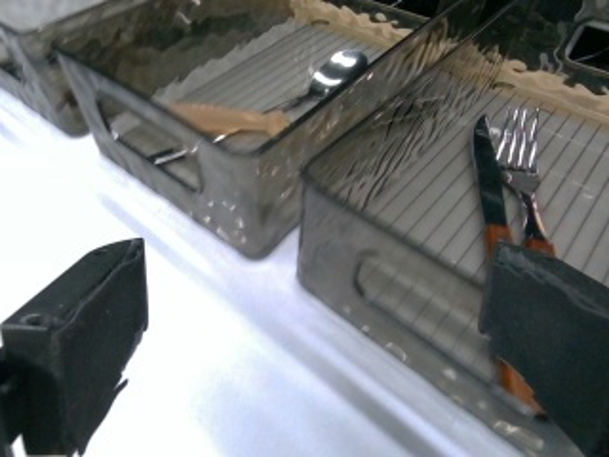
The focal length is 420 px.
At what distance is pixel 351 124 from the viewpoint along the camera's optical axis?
8.70 inches

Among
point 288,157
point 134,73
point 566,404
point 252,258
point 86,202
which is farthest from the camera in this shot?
point 134,73

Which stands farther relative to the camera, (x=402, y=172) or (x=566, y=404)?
(x=402, y=172)

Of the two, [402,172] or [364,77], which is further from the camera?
[402,172]

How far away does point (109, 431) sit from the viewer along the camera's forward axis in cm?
16.7

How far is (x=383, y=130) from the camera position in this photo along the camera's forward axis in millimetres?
207

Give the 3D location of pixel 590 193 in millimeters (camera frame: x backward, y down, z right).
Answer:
(-262, -21, 172)

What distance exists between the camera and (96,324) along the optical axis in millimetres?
66

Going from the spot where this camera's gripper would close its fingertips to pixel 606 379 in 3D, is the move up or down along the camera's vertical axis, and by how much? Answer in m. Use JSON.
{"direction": "down", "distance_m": 0.017}

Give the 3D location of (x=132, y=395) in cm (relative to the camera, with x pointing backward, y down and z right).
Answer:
(-17.6, 7.3, -7.6)

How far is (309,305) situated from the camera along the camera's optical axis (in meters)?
0.207

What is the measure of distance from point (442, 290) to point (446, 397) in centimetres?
6.9

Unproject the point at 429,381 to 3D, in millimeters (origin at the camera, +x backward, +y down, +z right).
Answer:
(-186, 67, 54)

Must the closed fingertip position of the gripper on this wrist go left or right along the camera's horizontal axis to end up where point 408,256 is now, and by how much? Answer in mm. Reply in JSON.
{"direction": "right", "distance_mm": 35}

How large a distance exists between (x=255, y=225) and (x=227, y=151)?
0.045m

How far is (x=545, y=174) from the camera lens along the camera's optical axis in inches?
10.78

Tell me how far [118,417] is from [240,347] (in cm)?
5.9

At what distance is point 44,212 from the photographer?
0.789 ft

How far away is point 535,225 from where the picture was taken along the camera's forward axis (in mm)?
238

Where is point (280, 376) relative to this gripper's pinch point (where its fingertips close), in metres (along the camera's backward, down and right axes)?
(-0.072, 0.059, -0.011)

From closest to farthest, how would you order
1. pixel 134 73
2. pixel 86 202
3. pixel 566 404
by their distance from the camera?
pixel 566 404
pixel 86 202
pixel 134 73

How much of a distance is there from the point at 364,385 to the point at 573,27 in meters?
0.278

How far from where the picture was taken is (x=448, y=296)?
14.0cm

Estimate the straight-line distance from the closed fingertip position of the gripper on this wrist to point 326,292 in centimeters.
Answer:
9.2

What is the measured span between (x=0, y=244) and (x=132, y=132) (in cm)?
11.5

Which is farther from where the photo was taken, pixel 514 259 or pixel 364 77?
pixel 364 77

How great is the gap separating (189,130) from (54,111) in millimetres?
157
